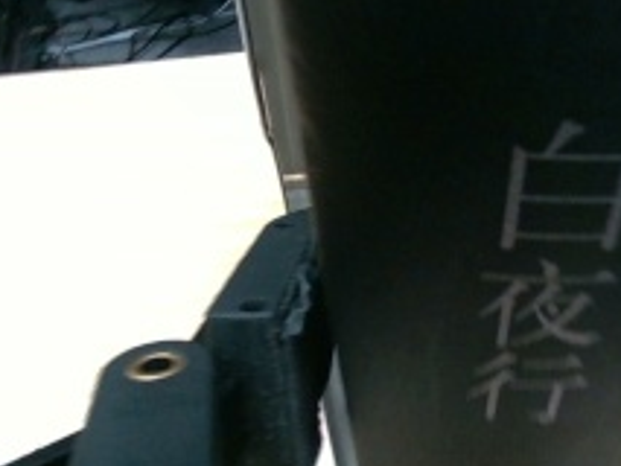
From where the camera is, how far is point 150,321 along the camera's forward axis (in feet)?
0.69

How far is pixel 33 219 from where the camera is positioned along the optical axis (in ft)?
0.83

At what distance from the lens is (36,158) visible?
0.924ft

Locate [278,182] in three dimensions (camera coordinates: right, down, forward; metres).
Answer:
(-0.011, -0.019, 0.247)

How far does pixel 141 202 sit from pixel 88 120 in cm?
6.5

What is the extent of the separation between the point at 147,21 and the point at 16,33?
359 mm

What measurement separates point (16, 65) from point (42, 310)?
143.4 centimetres

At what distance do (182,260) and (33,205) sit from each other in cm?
6.8

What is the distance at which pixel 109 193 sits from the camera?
0.856 ft

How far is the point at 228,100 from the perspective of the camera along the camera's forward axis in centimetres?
30.3

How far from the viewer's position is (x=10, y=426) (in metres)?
0.19

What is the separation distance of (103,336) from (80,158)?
0.10m

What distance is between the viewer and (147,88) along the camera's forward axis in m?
0.32

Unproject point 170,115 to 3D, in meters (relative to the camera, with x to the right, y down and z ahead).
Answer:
(-0.059, -0.051, 0.298)

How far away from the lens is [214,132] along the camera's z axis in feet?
0.94

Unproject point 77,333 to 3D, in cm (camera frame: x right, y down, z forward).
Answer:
(-7.1, 3.2, 21.2)

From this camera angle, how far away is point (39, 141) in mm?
291

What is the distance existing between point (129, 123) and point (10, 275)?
0.296 feet
